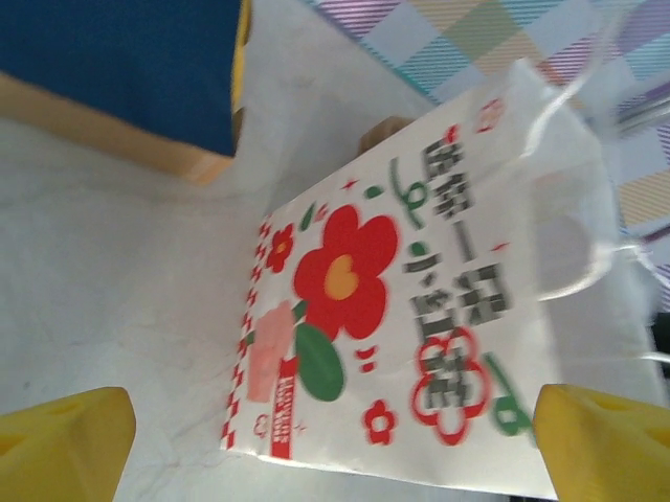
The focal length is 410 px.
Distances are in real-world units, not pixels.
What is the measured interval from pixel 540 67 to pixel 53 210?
0.756 metres

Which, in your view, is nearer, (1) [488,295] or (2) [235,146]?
(1) [488,295]

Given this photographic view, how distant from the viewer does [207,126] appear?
346 mm

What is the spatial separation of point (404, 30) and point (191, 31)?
390 mm

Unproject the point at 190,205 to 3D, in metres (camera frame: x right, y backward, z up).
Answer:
(-0.123, -0.362, 0.041)

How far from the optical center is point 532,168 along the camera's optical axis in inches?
7.46

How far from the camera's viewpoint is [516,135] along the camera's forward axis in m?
0.195

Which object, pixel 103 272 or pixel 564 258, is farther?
pixel 103 272

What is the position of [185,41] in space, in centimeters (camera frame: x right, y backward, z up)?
(-12.7, -36.1, 18.7)

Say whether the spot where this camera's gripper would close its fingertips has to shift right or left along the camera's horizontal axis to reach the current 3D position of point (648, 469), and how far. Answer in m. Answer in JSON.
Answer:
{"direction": "right", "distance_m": 0.047}

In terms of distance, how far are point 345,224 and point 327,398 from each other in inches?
4.58

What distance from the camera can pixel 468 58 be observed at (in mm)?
684

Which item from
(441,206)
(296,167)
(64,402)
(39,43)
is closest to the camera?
(64,402)

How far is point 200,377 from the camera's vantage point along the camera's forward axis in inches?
12.94

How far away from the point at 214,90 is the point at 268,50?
0.153m

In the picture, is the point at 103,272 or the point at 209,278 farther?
the point at 209,278

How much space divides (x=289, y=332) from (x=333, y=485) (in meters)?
0.183

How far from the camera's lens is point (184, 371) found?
32.1 cm

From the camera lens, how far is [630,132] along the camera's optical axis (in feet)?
2.640

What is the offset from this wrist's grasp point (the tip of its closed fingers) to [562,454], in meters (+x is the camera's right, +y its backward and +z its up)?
(0.047, 0.010, -0.006)

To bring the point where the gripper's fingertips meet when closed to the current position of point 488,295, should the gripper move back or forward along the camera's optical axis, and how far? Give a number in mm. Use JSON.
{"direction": "forward", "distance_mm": 91}

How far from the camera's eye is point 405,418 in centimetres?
20.0

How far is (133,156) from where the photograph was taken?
0.327 meters

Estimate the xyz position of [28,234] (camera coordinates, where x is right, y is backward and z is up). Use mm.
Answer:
(-204, -276, 12)

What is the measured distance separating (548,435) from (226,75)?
385 mm

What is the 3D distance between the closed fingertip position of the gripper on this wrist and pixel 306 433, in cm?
17.7

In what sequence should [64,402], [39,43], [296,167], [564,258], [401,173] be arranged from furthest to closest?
1. [296,167]
2. [39,43]
3. [401,173]
4. [564,258]
5. [64,402]
